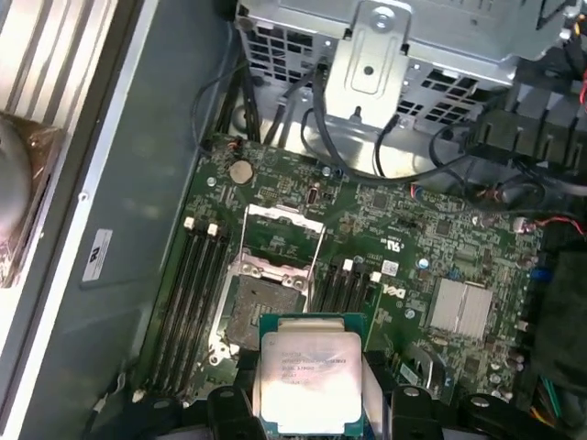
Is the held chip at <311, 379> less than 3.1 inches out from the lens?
nope
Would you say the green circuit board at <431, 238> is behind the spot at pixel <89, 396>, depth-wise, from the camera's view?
yep
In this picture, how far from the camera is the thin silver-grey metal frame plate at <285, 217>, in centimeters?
Maybe 31.3 centimeters.
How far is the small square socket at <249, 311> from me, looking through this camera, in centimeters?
Roughly 30.7 centimeters from the viewpoint.
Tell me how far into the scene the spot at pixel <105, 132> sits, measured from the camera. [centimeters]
Estimated at 17.1 centimeters.
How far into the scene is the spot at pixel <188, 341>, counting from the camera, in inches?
It's roughly 12.1 inches from the lens.
